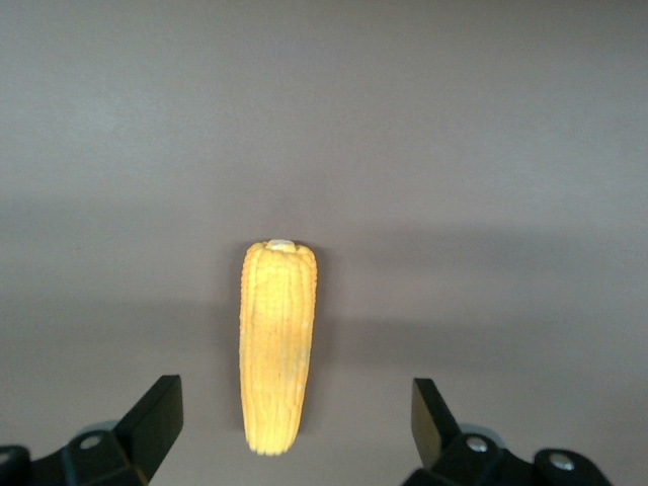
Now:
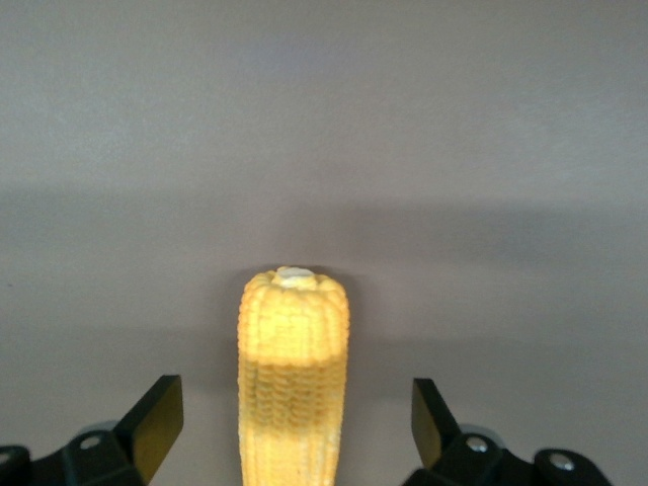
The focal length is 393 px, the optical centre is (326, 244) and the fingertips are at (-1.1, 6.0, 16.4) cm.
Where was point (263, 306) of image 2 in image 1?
[259, 261]
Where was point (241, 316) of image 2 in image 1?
[244, 269]
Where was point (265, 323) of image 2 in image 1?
[260, 272]
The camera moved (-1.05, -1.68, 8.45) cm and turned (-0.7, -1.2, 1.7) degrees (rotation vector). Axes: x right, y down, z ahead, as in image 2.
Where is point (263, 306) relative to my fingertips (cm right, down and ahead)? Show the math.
In image 1: (259, 261)
Lens distortion: small
Corrected for the turn = (259, 261) rotated by (0.7, 1.2, -1.7) degrees = (268, 258)
Shift in y = 258 - 306 = -48 px
Pixels from centre = 258 - 244 = 14 px
Depth = (focal length × move down - pixels from centre × move ahead) / shift = (393 × (-1.68) - 14 × 8.45) / (-48) = (-660.24 - 118.3) / (-48) = -778.54 / (-48) = 16.2 cm
Right of the camera = (x - centre x) × depth / focal length = (263 - 326) × 16.2 / 393 = -2.6 cm
Down from the camera = (y - centre y) × depth / focal length = (306 - 244) × 16.2 / 393 = 2.6 cm
Offset = (right, down, depth) - fingertips = (-2.6, 2.6, 16.2) - (-1.1, 6.0, 16.4) = (-1.5, -3.4, -0.2) cm
If I closed now, would that point be between the fingertips? no
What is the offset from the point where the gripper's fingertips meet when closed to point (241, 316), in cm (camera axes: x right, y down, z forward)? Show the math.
In image 1: (244, 269)
Lens distortion: small
Corrected for the turn = (244, 269) rotated by (0.7, 1.2, -1.7) degrees = (253, 266)
Shift in y = 266 - 316 = -50 px
Pixels from centre = 266 - 244 = 22 px
Depth = (focal length × move down - pixels from centre × move ahead) / shift = (393 × (-1.68) - 22 × 8.45) / (-50) = (-660.24 - 185.9) / (-50) = -846.14 / (-50) = 16.9 cm
Right of the camera = (x - centre x) × depth / focal length = (241 - 326) × 16.9 / 393 = -3.7 cm
Down from the camera = (y - centre y) × depth / focal length = (316 - 244) × 16.9 / 393 = 3.1 cm
Offset = (right, down, depth) - fingertips = (-3.7, 3.1, 16.9) - (-1.1, 6.0, 16.4) = (-2.6, -2.9, 0.5) cm
If I closed now, would that point be between the fingertips? no
